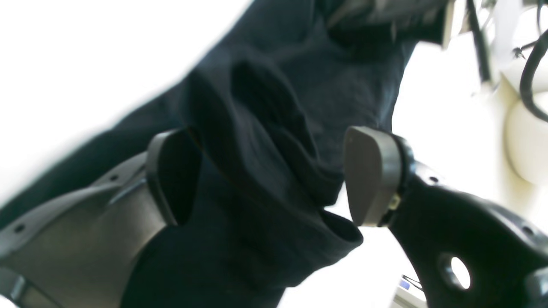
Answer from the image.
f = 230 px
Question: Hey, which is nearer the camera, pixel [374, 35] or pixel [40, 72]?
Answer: pixel [40, 72]

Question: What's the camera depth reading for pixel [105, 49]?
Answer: ~15 cm

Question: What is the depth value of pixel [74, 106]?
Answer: ~14 cm

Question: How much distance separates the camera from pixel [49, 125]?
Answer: ~14 cm

